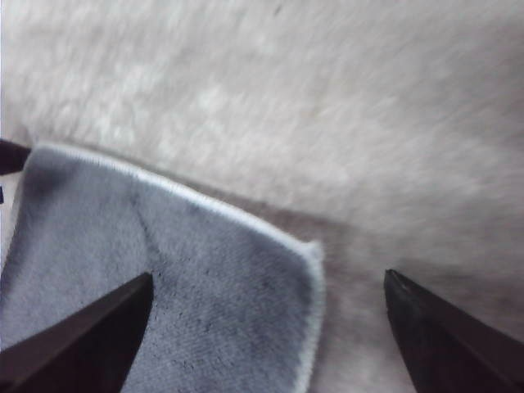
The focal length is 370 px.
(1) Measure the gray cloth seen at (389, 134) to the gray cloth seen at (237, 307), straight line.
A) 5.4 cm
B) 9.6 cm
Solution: B
